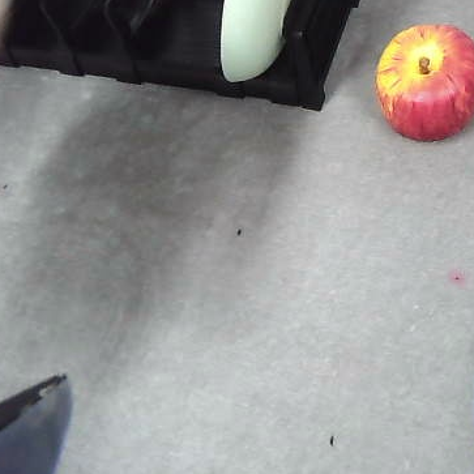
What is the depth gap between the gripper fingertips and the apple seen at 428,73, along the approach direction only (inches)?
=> Roughly 11.2 inches
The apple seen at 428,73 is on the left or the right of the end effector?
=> Right
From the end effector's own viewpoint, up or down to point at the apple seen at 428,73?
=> Up
